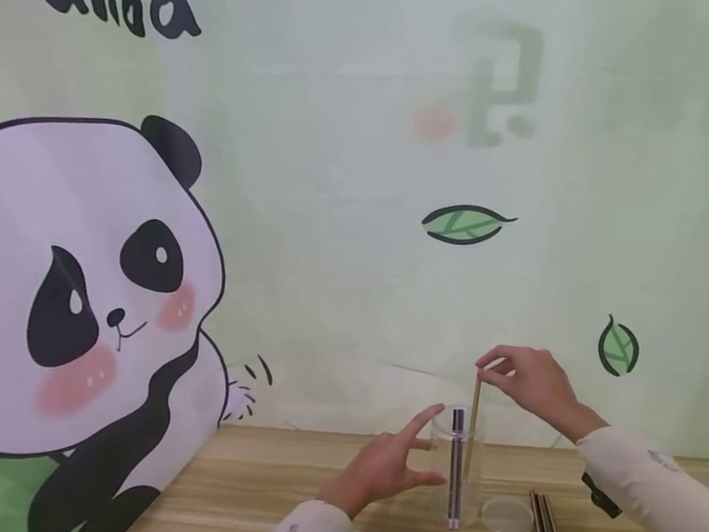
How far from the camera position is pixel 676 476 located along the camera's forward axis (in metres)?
0.357

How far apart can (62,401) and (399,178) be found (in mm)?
515

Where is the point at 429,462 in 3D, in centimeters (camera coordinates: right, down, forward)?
(10.4, 30.4, 64.9)

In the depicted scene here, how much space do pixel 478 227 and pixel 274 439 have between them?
562mm

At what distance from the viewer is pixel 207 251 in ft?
2.662

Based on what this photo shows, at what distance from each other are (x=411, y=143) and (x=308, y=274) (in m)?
0.283

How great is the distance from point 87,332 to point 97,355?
4.6 cm

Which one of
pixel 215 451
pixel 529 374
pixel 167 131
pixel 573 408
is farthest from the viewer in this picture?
pixel 215 451

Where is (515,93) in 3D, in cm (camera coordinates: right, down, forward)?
(22.6, -26.8, 67.1)

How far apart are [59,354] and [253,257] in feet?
1.141

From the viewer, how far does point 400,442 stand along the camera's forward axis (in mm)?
607

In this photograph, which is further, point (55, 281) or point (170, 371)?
point (170, 371)

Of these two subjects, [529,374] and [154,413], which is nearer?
[529,374]

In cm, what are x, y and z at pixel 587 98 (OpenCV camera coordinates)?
(32.4, -26.0, 65.8)

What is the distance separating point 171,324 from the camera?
0.758 m

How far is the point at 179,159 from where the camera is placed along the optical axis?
2.461 ft

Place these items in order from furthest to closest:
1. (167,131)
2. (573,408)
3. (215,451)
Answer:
(215,451) → (167,131) → (573,408)

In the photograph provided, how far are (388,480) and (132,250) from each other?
45.4 centimetres

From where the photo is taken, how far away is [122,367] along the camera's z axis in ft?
2.125

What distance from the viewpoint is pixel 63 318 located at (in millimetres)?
522

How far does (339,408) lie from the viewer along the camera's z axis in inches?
34.91

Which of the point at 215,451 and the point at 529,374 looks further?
the point at 215,451

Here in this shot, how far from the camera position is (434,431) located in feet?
2.126
